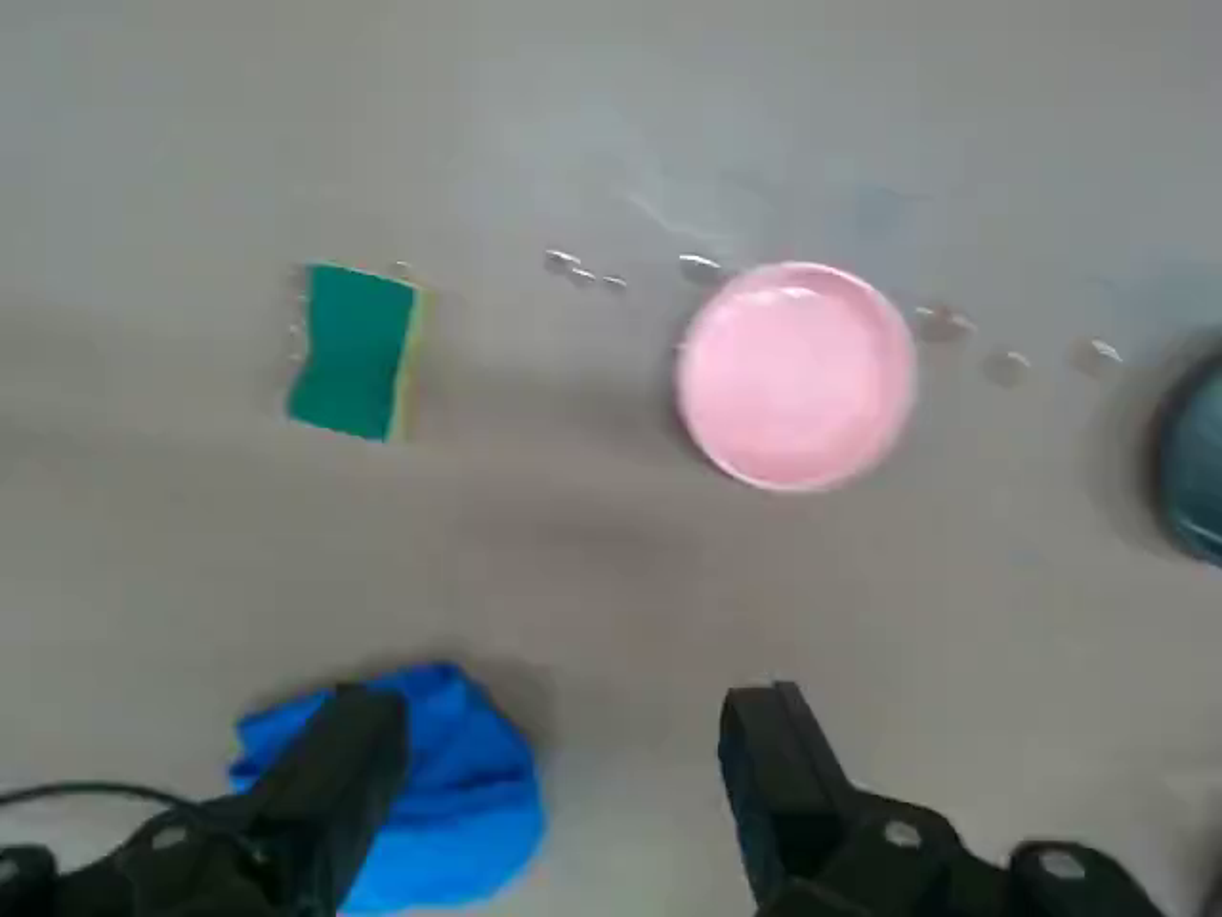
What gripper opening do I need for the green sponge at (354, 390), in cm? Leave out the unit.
6.5
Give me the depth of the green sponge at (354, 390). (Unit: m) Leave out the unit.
0.479
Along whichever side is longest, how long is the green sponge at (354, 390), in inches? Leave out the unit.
4.1
